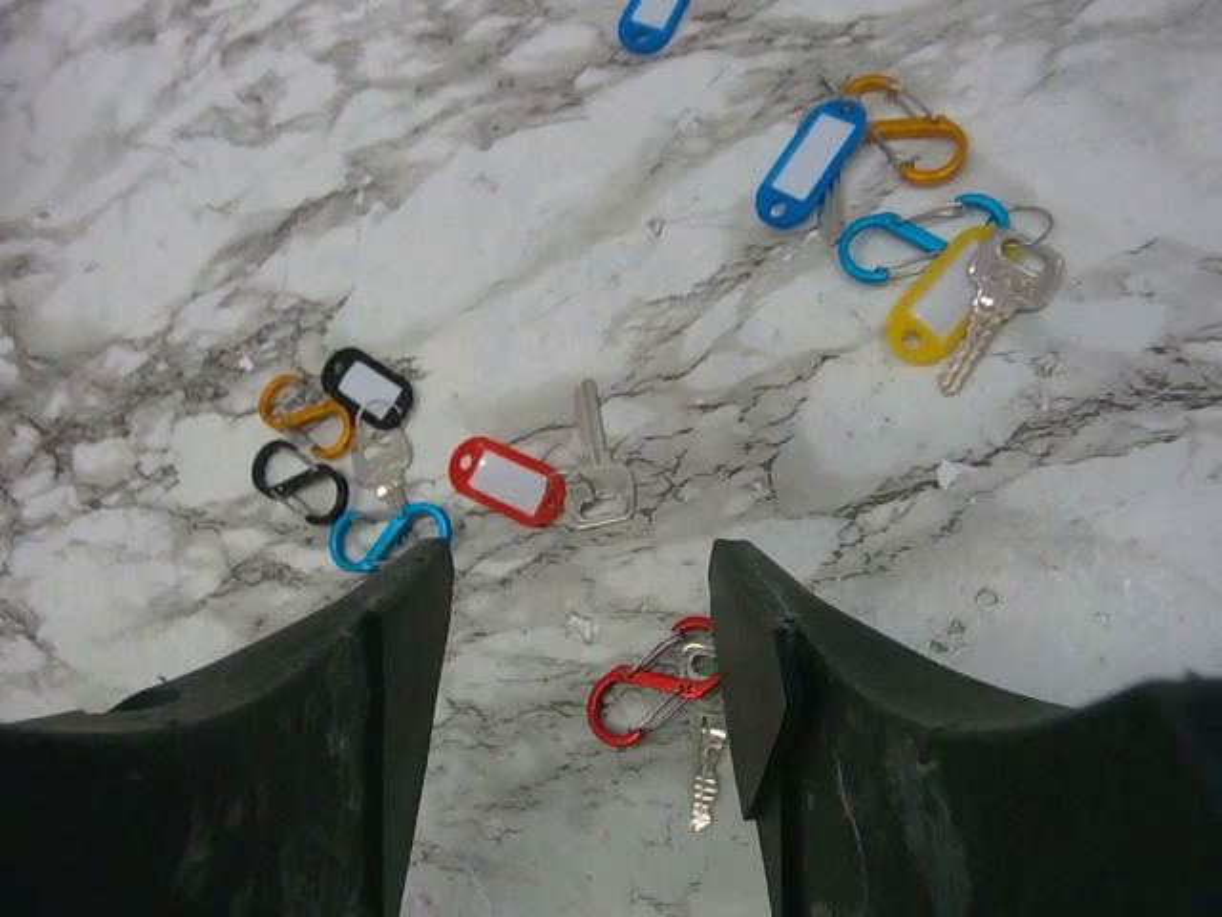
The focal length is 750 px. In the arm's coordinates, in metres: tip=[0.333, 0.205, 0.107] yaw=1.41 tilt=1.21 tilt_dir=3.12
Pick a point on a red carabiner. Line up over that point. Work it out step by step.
Red carabiner: pixel (625, 677)
Going straight down, the gripper lands at: (692, 607)
Error right in the picture: about -0.022 m
Error up in the picture: about -0.021 m
Picture right, in the arm's axes = (cos(yaw), sin(yaw)) = (cos(1.41), sin(1.41)) = (0.160, 0.987)
Picture up, in the arm's axes = (-sin(yaw), cos(yaw)) = (-0.987, 0.160)
Move = error right * picture right + error up * picture up = -0.022 * (0.160, 0.987) + (-0.021) * (-0.987, 0.160) = (0.017, -0.025) m
Target = tip + move = (0.333, 0.205) + (0.017, -0.025) = (0.350, 0.180) m
Length of the move = sqrt(0.017^2 + (-0.025)^2) = 0.030 m
Already lined up (within 0.02 m)? 0.030 >= 0.02, so no
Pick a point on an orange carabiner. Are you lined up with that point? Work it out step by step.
Orange carabiner: pixel (923, 125)
Going straight down, the gripper lands at: (692, 607)
Error right in the picture: about 0.086 m
Error up in the picture: about 0.152 m
Picture right, in the arm's axes = (cos(yaw), sin(yaw)) = (cos(1.41), sin(1.41)) = (0.160, 0.987)
Picture up, in the arm's axes = (-sin(yaw), cos(yaw)) = (-0.987, 0.160)
Move = error right * picture right + error up * picture up = 0.086 * (0.160, 0.987) + 0.152 * (-0.987, 0.160) = (-0.136, 0.109) m
Target = tip + move = (0.333, 0.205) + (-0.136, 0.109) = (0.197, 0.314) m
Length of the move = sqrt((-0.136)^2 + 0.109^2) = 0.174 m
Lined up (within 0.02 m)? 0.174 >= 0.02, so no
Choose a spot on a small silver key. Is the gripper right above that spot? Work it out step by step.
Small silver key: pixel (1012, 287)
Going straight down, the gripper lands at: (692, 607)
Error right in the picture: about 0.104 m
Error up in the picture: about 0.090 m
Picture right, in the arm's axes = (cos(yaw), sin(yaw)) = (cos(1.41), sin(1.41)) = (0.160, 0.987)
Picture up, in the arm's axes = (-sin(yaw), cos(yaw)) = (-0.987, 0.160)
Move = error right * picture right + error up * picture up = 0.104 * (0.160, 0.987) + 0.090 * (-0.987, 0.160) = (-0.072, 0.117) m
Target = tip + move = (0.333, 0.205) + (-0.072, 0.117) = (0.261, 0.322) m
Length of the move = sqrt((-0.072)^2 + 0.117^2) = 0.137 m
Lined up (within 0.02 m)? 0.137 >= 0.02, so no
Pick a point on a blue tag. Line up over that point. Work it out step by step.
Blue tag: pixel (795, 186)
Going straight down, the gripper lands at: (692, 607)
Error right in the picture: about 0.043 m
Error up in the picture: about 0.139 m
Picture right, in the arm's axes = (cos(yaw), sin(yaw)) = (cos(1.41), sin(1.41)) = (0.160, 0.987)
Picture up, in the arm's axes = (-sin(yaw), cos(yaw)) = (-0.987, 0.160)
Move = error right * picture right + error up * picture up = 0.043 * (0.160, 0.987) + 0.139 * (-0.987, 0.160) = (-0.130, 0.065) m
Target = tip + move = (0.333, 0.205) + (-0.130, 0.065) = (0.203, 0.270) m
Length of the move = sqrt((-0.130)^2 + 0.065^2) = 0.145 m
Already lined up (within 0.02 m)? 0.145 >= 0.02, so no
